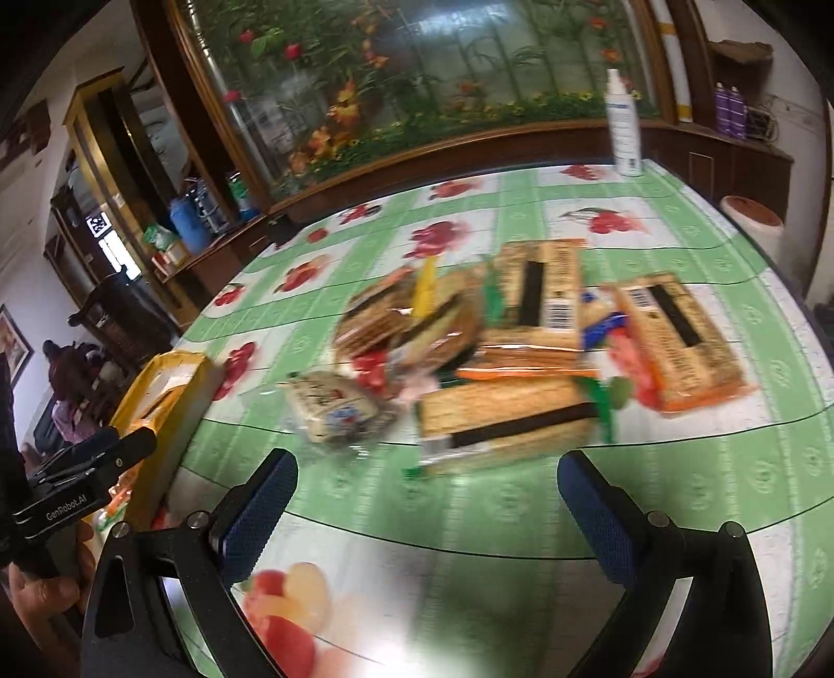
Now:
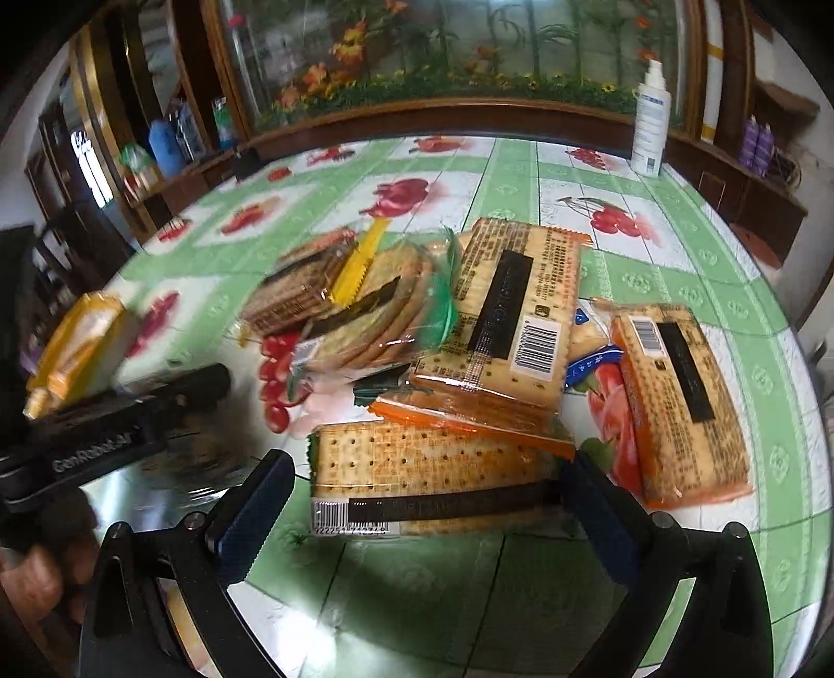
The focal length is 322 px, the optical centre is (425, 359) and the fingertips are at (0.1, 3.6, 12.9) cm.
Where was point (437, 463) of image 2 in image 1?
[506, 402]
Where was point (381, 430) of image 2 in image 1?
[464, 389]
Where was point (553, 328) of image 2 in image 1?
[567, 303]
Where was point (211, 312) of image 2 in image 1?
[295, 351]
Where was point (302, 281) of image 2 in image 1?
[386, 307]
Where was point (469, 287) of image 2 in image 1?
[507, 289]
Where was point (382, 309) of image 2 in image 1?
[451, 311]
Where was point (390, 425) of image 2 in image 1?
[469, 385]
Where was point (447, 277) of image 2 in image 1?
[491, 285]
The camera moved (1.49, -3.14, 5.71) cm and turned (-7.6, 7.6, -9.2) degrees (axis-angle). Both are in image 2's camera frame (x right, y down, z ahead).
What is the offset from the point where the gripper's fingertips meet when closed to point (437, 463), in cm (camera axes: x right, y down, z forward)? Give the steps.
Same point in image 1: (506, 402)
Lens distortion: small
Corrected for the turn = (506, 402) rotated by (7.6, -7.6, 9.2) degrees = (457, 367)
Shift in y = 367 − 463 = -96 px
Pixels from centre = 367 − 359 = 8 px
Depth = (focal length × move down − pixels from centre × move ahead) / shift = (322 × (-3.14) − 8 × 5.71) / (-96) = (-1011.08 − 45.68) / (-96) = -1056.76 / (-96) = 11.0 cm
Right of the camera = (x − centre x) × depth / focal length = (437 − 425) × 11.0 / 322 = 0.4 cm
Down from the camera = (y − centre y) × depth / focal length = (463 − 359) × 11.0 / 322 = 3.6 cm
Offset = (right, down, depth) − fingertips = (0.4, 3.6, 11.0) − (0.1, 3.6, 12.9) = (0.3, 0.0, -1.9) cm
Would the fingertips close on that exact spot? yes
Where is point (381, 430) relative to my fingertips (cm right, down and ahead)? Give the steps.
Same point in image 1: (464, 389)
Lens distortion: small
Corrected for the turn = (464, 389) rotated by (7.6, -7.6, 9.2) degrees = (419, 349)
Shift in y = 349 − 430 = -81 px
Pixels from centre = 349 − 359 = -10 px
Depth = (focal length × move down − pixels from centre × move ahead) / shift = (322 × (-3.14) − (-10) × 5.71) / (-81) = (-1011.08 − (-57.1)) / (-81) = -953.98 / (-81) = 11.8 cm
Right of the camera = (x − centre x) × depth / focal length = (381 − 425) × 11.8 / 322 = -1.6 cm
Down from the camera = (y − centre y) × depth / focal length = (430 − 359) × 11.8 / 322 = 2.6 cm
Offset = (right, down, depth) − fingertips = (-1.6, 2.6, 11.8) − (0.1, 3.6, 12.9) = (-1.7, -1.0, -1.1) cm
Would the fingertips close on that exact spot? maybe
